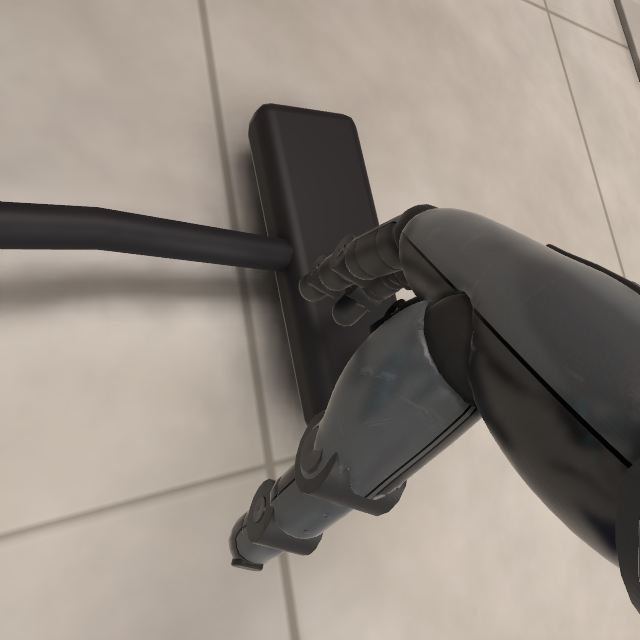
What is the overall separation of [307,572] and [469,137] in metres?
0.426

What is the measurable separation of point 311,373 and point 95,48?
254 mm

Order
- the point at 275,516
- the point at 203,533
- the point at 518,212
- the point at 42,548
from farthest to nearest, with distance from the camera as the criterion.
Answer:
the point at 518,212 > the point at 203,533 > the point at 42,548 > the point at 275,516

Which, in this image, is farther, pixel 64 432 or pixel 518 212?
pixel 518 212

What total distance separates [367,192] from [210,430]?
0.189m

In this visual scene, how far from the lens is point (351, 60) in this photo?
0.375 m

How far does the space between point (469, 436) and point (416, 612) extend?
135 millimetres

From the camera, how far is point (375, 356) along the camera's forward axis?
3.61 inches

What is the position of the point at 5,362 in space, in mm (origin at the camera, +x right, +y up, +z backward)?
(-162, -22, -212)

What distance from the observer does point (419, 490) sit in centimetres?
31.1

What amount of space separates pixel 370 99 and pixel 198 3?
15.8cm

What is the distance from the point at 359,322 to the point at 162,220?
0.420 ft

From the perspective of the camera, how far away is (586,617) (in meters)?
0.363

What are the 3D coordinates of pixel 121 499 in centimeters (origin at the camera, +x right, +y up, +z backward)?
(-10.8, -9.7, -22.2)

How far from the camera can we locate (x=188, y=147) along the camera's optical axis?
283 millimetres

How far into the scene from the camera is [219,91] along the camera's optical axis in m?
0.304

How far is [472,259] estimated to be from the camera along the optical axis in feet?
0.296

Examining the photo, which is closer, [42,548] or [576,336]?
[576,336]

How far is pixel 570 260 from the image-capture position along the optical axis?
0.268ft

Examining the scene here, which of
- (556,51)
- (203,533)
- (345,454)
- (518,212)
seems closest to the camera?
(345,454)

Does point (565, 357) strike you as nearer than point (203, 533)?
Yes

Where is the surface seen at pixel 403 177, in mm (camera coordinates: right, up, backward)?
(76, 130, -374)

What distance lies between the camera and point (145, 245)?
0.207 metres
